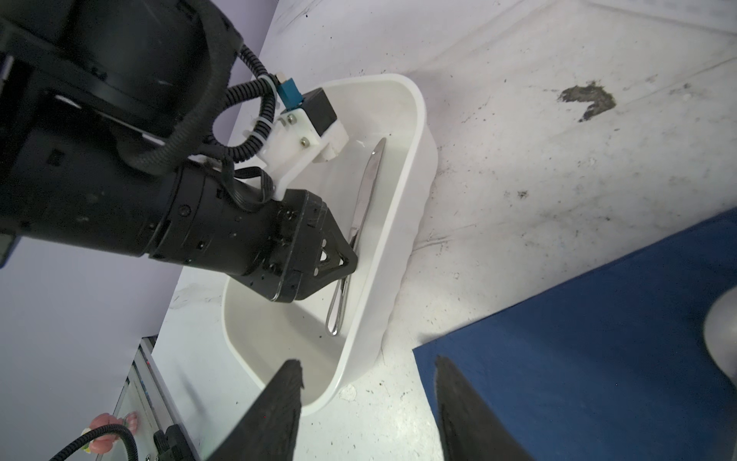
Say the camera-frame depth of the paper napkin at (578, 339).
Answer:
15 cm
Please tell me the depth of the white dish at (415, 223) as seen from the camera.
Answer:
21 cm
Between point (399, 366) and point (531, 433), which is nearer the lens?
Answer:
Point (531, 433)
